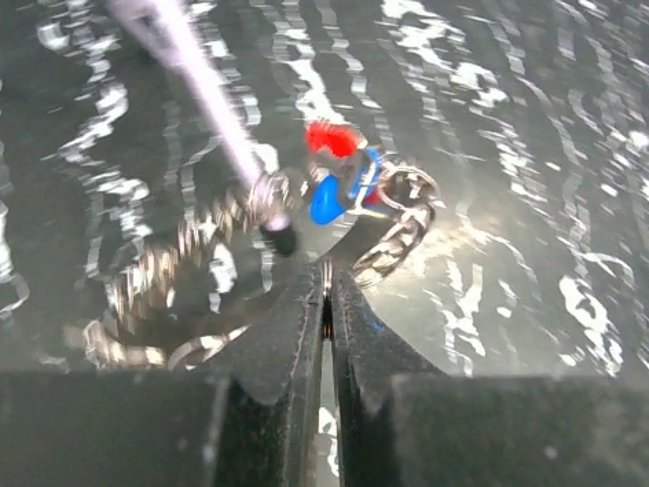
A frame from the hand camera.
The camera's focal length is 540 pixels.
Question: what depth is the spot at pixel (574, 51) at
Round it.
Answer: Approx. 45 centimetres.

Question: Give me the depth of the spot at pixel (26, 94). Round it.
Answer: Approx. 40 centimetres.

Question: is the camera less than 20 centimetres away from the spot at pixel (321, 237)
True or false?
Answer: False.

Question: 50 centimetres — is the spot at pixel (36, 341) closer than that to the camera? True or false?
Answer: True.

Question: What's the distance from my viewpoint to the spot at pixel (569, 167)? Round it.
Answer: Approx. 43 centimetres.

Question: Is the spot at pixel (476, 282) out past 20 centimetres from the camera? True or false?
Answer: True.

